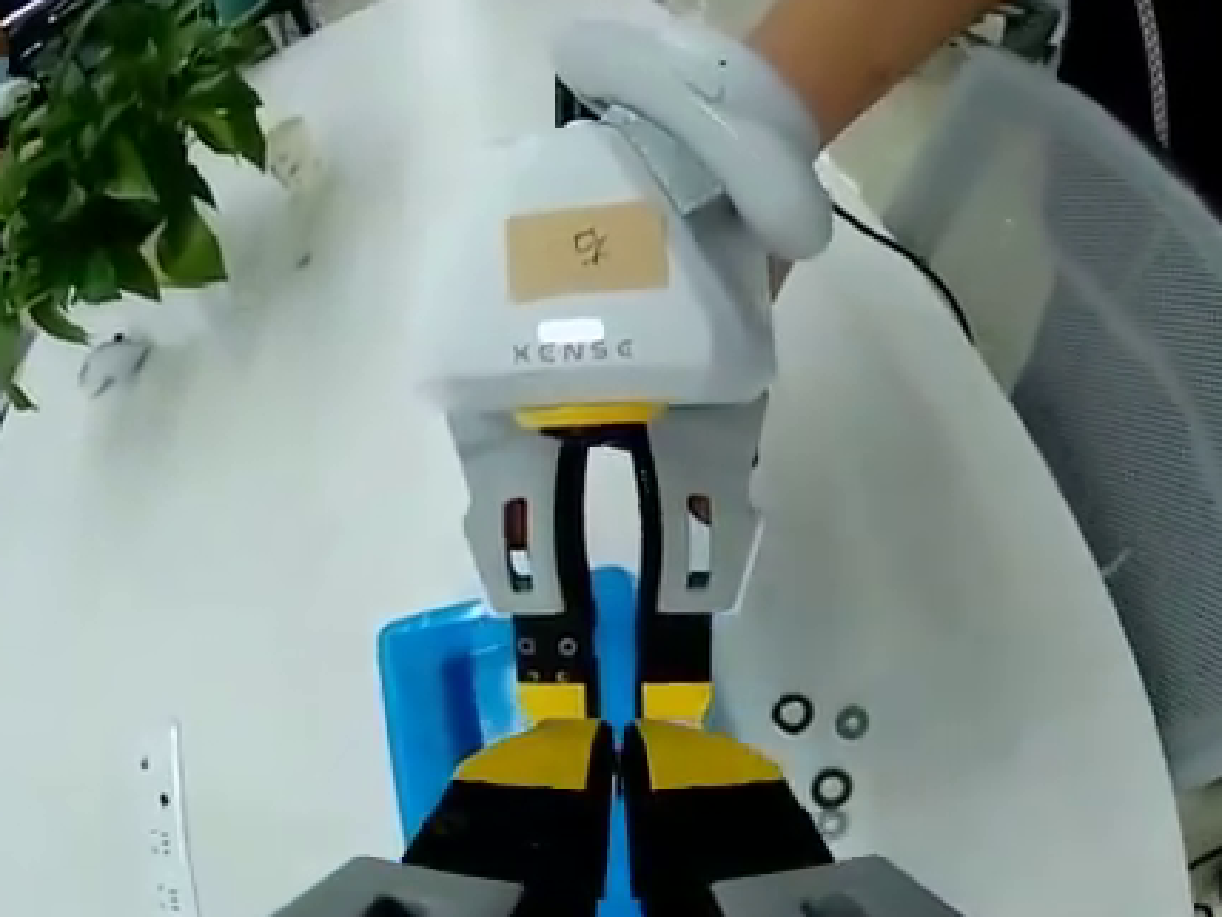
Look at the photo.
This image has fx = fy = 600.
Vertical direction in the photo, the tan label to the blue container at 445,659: down.
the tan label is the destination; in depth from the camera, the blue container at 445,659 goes closer
